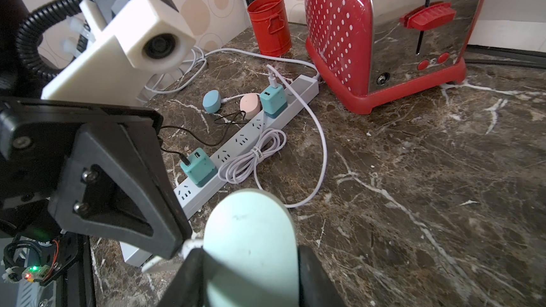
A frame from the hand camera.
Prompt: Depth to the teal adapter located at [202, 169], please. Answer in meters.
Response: 0.327 m.

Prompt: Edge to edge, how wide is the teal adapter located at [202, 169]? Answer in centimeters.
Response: 4.0 cm.

